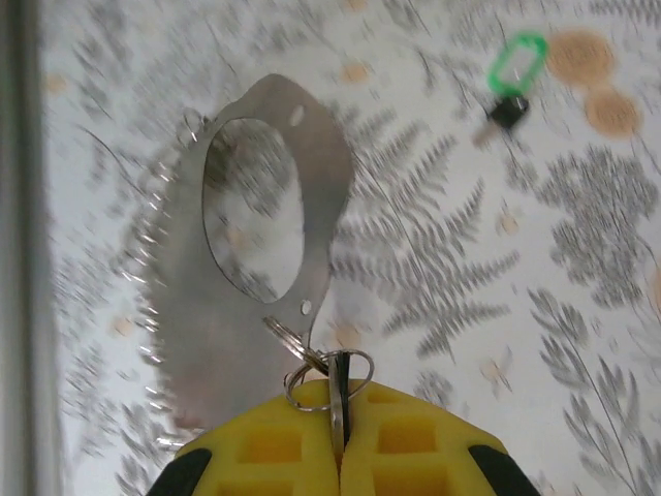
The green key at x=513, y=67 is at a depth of 23 cm.
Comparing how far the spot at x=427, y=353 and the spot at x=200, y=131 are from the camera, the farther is the spot at x=200, y=131.
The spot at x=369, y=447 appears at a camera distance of 6 cm.
